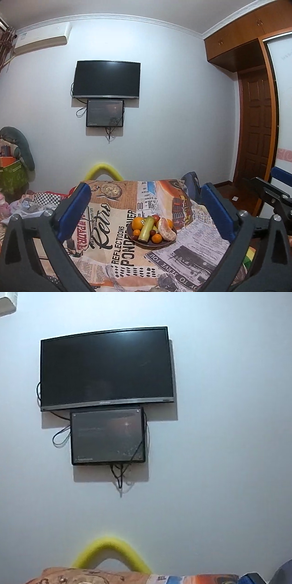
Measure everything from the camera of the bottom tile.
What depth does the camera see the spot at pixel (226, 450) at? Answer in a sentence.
The camera sees the spot at pixel (226, 450) at a depth of 153 cm.
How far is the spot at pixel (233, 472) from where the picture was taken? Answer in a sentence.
Measured from the camera, the spot at pixel (233, 472) is 152 cm away.
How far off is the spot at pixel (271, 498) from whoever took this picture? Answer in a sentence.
The distance between the lens and the spot at pixel (271, 498) is 150 cm.
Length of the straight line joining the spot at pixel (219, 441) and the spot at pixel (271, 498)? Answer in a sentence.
The spot at pixel (219, 441) and the spot at pixel (271, 498) are 44 cm apart.
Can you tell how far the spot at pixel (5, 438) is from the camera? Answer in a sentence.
Seen from the camera, the spot at pixel (5, 438) lies at a depth of 157 cm.
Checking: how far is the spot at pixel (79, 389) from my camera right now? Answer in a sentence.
From the viewpoint of this photo, the spot at pixel (79, 389) is 150 cm away.
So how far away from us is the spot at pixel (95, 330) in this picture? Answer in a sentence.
Relative to the camera, the spot at pixel (95, 330) sits at a depth of 161 cm.
